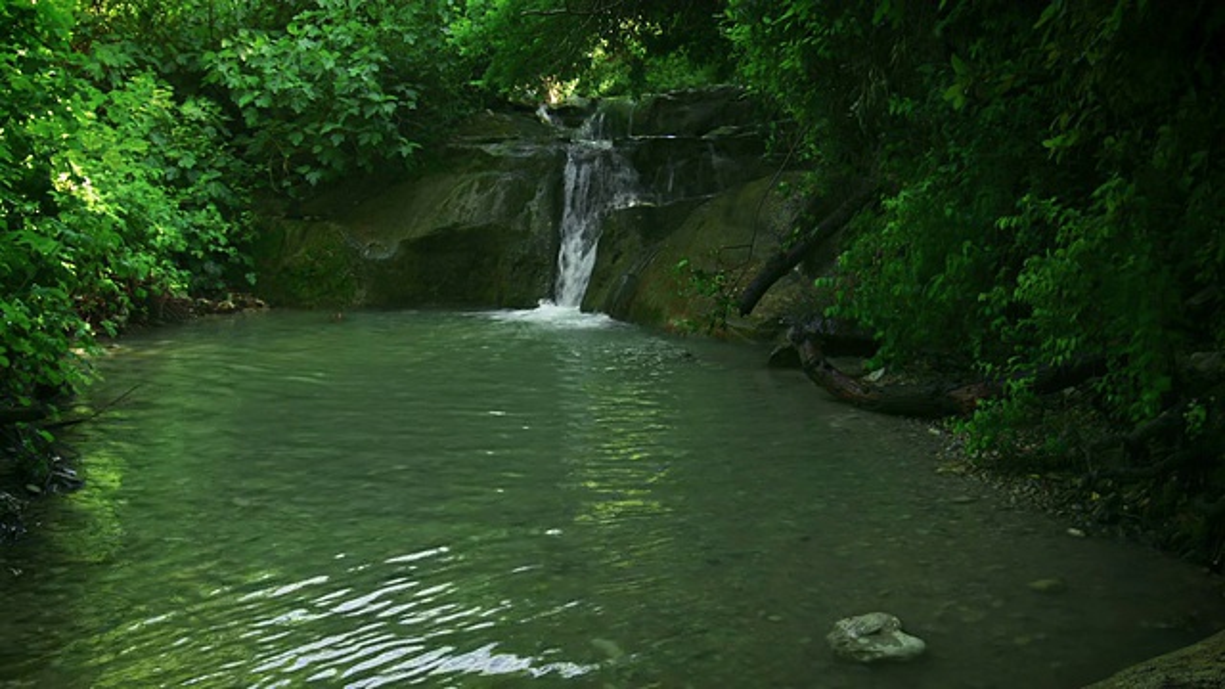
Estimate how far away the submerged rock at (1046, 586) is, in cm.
477.0
